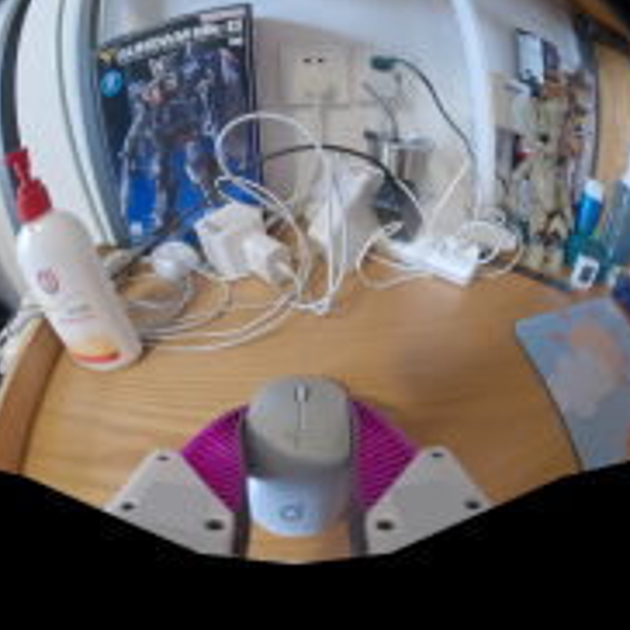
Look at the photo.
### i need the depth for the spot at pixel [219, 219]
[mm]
~356 mm

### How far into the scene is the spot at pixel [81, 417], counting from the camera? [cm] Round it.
~22 cm

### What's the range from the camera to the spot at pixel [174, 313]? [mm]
~324 mm

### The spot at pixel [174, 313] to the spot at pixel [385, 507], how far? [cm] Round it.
~31 cm

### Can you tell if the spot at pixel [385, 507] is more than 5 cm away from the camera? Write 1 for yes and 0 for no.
1

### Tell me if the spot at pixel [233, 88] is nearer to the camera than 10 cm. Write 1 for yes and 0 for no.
0

